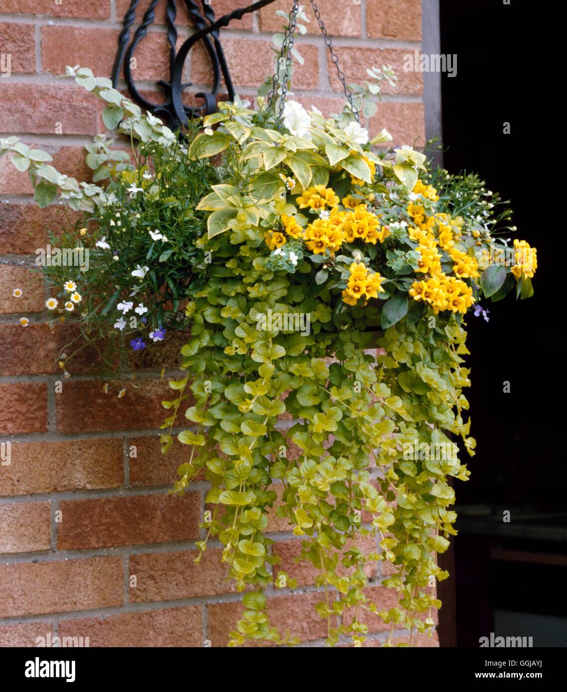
If I'm looking through this camera, how far away is the red brick at pixel column 102, row 51, in feet? Roughly is fine. Digits only. Answer: 5
